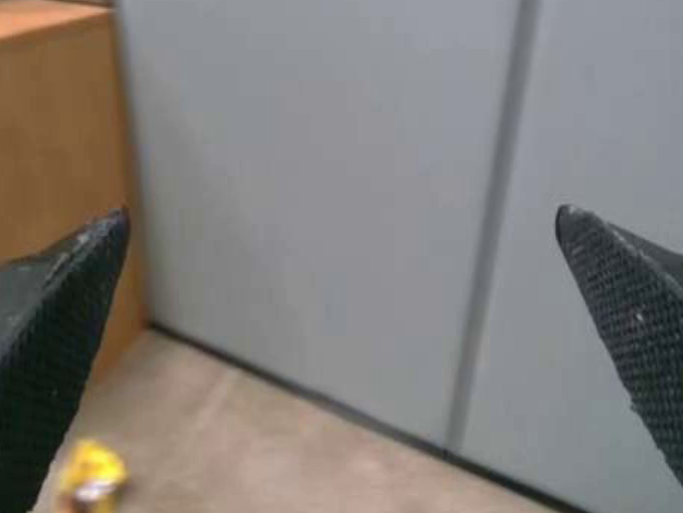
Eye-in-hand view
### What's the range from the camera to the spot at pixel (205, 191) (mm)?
~718 millimeters

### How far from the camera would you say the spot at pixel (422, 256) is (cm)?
~61.1 centimeters

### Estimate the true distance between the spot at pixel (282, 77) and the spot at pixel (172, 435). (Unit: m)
~0.426 meters

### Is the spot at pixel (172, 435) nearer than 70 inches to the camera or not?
yes

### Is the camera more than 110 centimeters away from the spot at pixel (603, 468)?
no

